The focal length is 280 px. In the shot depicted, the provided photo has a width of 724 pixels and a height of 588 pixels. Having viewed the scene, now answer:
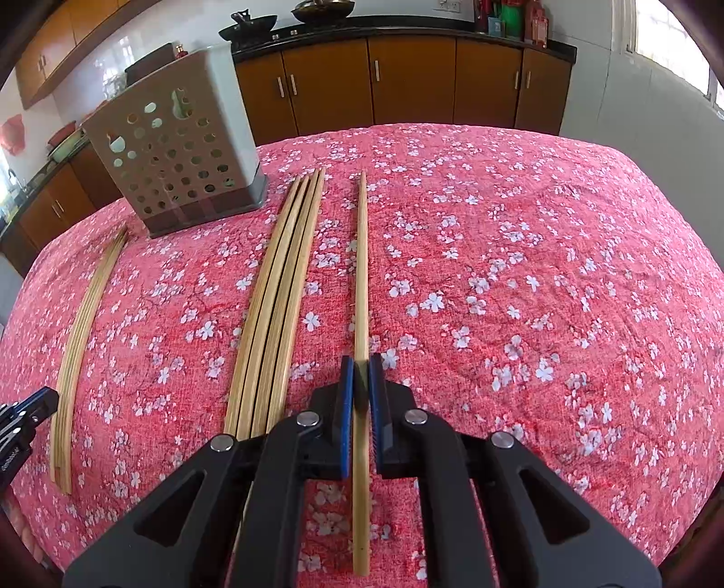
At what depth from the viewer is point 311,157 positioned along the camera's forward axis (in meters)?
0.260

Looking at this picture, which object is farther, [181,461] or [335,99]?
[335,99]

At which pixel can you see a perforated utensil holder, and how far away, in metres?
(181, 149), 0.157 metres

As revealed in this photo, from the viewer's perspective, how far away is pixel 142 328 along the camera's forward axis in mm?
151

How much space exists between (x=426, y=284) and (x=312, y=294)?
2.53 inches

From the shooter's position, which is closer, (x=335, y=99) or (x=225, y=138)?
(x=225, y=138)

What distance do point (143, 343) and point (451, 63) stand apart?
1.483 meters

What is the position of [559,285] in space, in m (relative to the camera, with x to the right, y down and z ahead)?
(0.125, -0.006, 0.144)

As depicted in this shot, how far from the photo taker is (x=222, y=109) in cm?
14.2

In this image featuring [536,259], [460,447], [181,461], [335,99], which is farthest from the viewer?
[335,99]

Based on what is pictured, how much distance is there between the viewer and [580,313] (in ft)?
0.431

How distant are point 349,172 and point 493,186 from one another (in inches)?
5.08

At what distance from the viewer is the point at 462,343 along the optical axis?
0.426 ft

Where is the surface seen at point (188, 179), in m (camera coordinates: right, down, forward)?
(-0.139, -0.092, 0.179)

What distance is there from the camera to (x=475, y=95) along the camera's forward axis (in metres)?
1.063

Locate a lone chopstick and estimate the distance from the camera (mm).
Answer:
(361, 281), 156 mm

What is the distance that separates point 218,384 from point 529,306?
0.176m

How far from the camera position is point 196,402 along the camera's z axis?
12.2 centimetres

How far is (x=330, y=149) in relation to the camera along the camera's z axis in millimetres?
267
